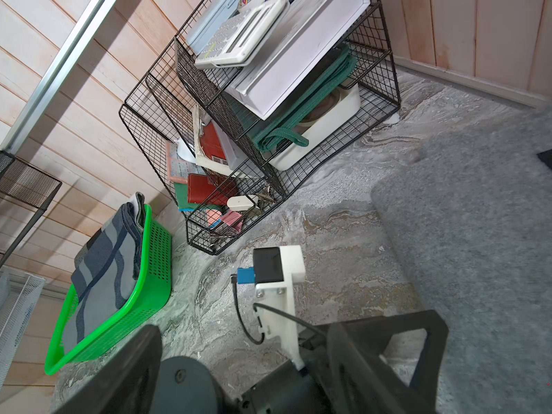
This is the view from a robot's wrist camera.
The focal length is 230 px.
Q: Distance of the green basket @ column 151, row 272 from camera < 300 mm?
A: No
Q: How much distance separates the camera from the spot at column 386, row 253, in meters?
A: 0.298 m
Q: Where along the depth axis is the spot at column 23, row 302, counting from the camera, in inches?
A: 24.7 in
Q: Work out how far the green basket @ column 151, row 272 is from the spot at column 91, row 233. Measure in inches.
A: 17.4 in
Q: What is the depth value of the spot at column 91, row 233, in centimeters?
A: 70.8 cm
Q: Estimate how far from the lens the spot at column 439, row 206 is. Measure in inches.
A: 11.2 in
